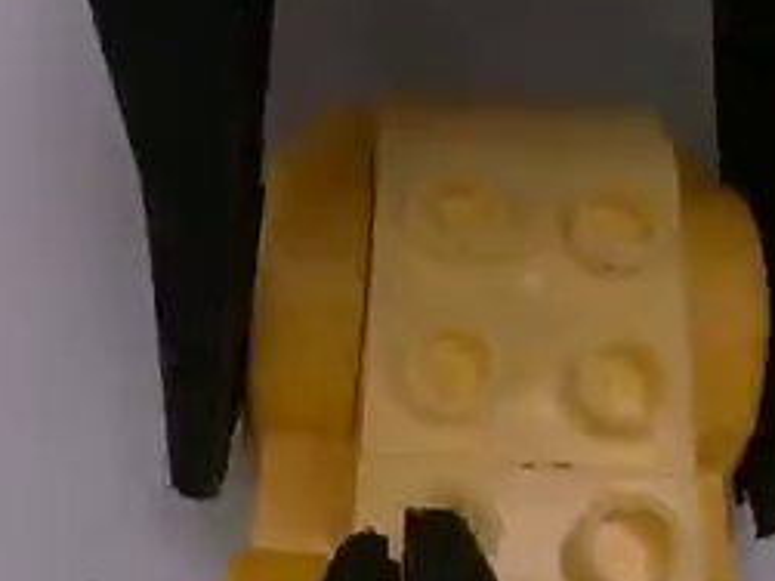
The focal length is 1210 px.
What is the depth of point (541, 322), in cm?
11.1
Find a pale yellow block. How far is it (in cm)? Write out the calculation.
Location: (523, 341)
Edge pixels: (371, 286), (682, 294)
Apparent span = √((682 − 371)² + (294 − 286)²) = 311 px
Physical span ≈ 2.9 cm
Depth = focal length × physical span ÷ apparent span = 1210 × 2.9 ÷ 311 = 11.3 cm
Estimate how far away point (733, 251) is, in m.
0.117
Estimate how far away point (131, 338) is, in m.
0.154
